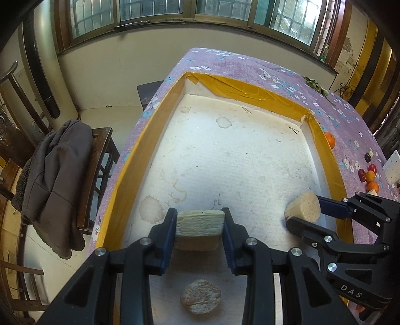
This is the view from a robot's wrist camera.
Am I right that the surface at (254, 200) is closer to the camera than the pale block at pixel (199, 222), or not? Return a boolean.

False

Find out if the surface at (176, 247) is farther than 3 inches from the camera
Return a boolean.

True

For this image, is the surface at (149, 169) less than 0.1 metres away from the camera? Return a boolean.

False

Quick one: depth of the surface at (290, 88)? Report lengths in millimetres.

~342 millimetres.

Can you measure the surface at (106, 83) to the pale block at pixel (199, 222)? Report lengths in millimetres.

~1668 millimetres.

